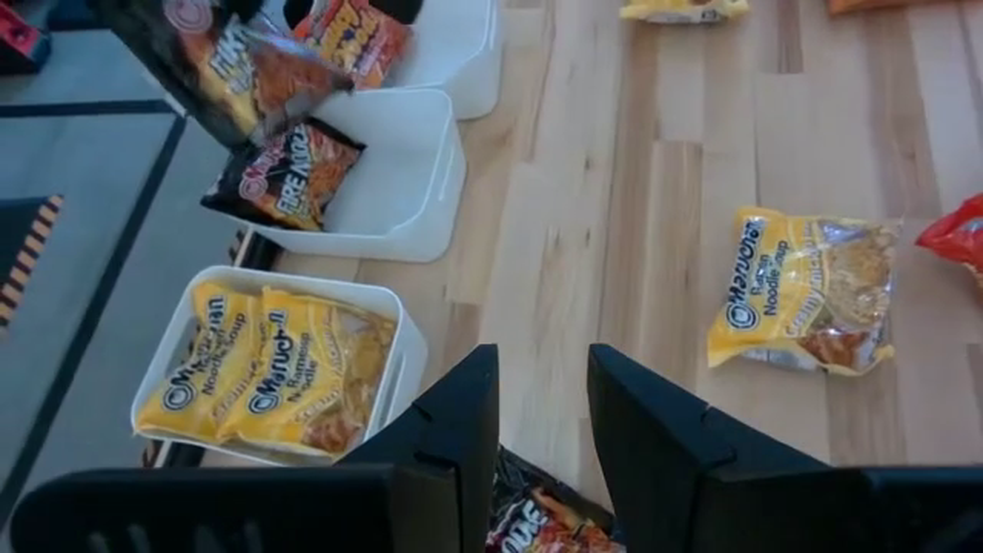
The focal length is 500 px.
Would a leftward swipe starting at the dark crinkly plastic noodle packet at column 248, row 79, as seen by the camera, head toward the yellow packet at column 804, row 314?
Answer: No.
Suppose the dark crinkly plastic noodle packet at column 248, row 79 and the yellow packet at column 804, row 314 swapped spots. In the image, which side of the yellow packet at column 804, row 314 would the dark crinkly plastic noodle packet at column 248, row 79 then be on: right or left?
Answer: Right.
